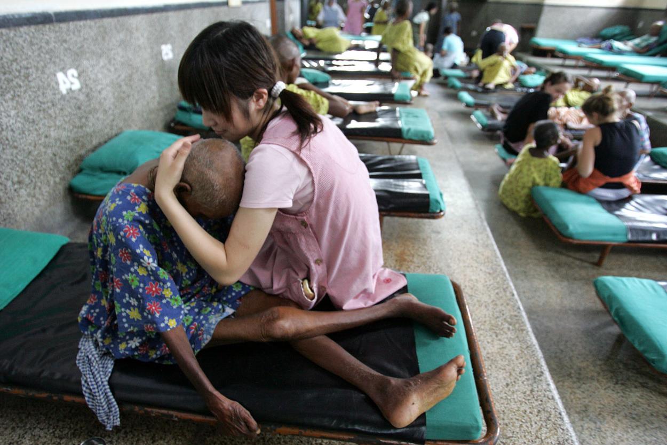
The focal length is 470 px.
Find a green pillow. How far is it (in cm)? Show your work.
Pixel: (128, 151)
Edge pixels: (81, 166), (180, 136)
Size in the image = sqrt((180 - 81)^2 + (166 - 136)^2) = 103 px
Actual size ≈ 40.7 cm
Distance from the camera = focal length * actual size / size in the image = 470 * 40.7 / 103 = 185.7 cm
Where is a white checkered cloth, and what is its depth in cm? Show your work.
Pixel: (97, 381)
Edge pixels: (85, 334), (110, 429)
Size in the image = sqrt((110 - 85)^2 + (429 - 334)^2) = 98 px
Actual size ≈ 21.8 cm
Distance from the camera = focal length * actual size / size in the image = 470 * 21.8 / 98 = 104.6 cm
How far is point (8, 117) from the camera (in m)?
1.453
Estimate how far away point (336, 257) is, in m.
1.093
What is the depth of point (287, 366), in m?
1.084
